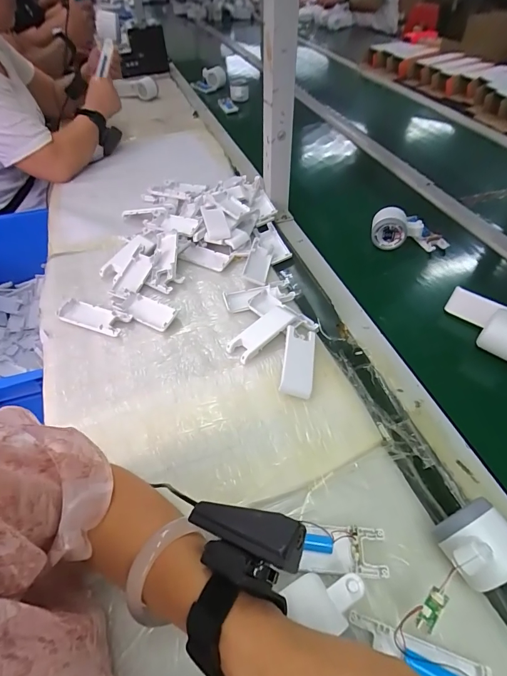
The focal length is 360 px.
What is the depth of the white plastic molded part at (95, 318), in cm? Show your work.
Edge pixels: (61, 306), (125, 323)
Actual span ≈ 9.6 cm
Span in pixels = √((125 − 61)² + (323 − 306)²) = 66 px
Distance from the camera = focal length × actual span ÷ span in pixels = 360 × 9.6 ÷ 66 = 52.4 cm
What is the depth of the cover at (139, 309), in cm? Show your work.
Edge pixels: (109, 294), (172, 323)
Actual span ≈ 10.2 cm
Span in pixels = √((172 − 109)² + (323 − 294)²) = 69 px
Distance from the camera = focal length × actual span ÷ span in pixels = 360 × 10.2 ÷ 69 = 53.2 cm
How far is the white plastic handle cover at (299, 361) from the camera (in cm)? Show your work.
Edge pixels: (303, 325), (293, 396)
Actual span ≈ 9.2 cm
Span in pixels = √((303 − 293)² + (396 − 325)²) = 72 px
Distance from the camera = focal length × actual span ÷ span in pixels = 360 × 9.2 ÷ 72 = 46.0 cm
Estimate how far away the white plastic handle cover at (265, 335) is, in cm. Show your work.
Edge pixels: (229, 353), (282, 307)
Actual span ≈ 9.5 cm
Span in pixels = √((282 − 229)² + (353 − 307)²) = 70 px
Distance from the camera = focal length × actual span ÷ span in pixels = 360 × 9.5 ÷ 70 = 48.9 cm
